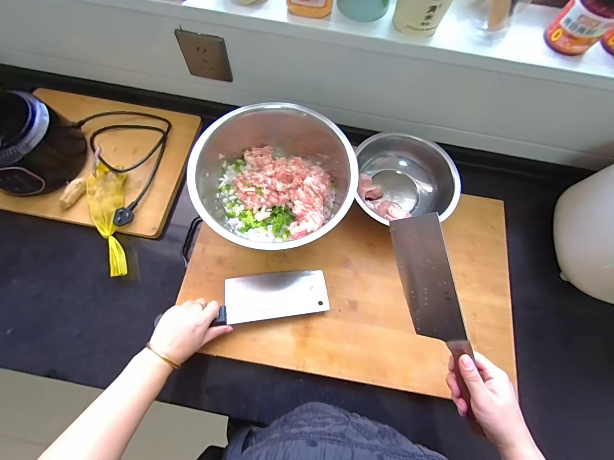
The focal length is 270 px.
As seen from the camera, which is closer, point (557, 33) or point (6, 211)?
point (557, 33)

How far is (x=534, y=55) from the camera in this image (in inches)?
16.79

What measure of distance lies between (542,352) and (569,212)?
607mm

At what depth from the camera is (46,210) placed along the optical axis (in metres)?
0.55

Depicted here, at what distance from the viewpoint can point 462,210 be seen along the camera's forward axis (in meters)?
0.55

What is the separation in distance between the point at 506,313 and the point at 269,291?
16.81 inches

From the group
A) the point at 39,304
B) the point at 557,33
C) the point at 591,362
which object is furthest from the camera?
the point at 591,362

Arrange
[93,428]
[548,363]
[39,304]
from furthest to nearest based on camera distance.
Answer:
[548,363] → [39,304] → [93,428]

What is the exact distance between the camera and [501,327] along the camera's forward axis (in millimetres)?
482

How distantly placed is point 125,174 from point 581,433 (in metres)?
1.40

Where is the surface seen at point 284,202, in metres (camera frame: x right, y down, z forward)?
(-0.041, -0.051, 0.504)

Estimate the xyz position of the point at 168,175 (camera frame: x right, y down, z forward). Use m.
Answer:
(-0.282, -0.111, 0.556)

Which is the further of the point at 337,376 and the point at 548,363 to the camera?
the point at 548,363

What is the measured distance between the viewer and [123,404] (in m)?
0.33

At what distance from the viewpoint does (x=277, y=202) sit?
0.50 m

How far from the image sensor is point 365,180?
54.9 cm

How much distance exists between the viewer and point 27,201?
0.55 metres

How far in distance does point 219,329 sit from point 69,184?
16.30 inches

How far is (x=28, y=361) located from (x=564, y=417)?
4.499 feet

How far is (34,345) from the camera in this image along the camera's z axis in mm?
478

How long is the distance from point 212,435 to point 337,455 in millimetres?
573

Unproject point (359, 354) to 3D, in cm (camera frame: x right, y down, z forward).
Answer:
(9.0, 21.3, 46.6)
